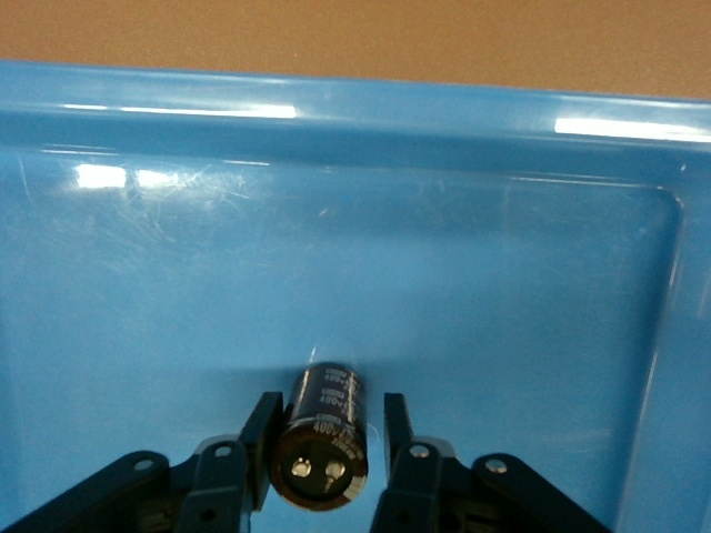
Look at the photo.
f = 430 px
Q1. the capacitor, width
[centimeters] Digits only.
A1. 2.7

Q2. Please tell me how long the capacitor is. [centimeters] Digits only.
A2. 5.3

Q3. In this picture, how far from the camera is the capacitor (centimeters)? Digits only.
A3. 12.6

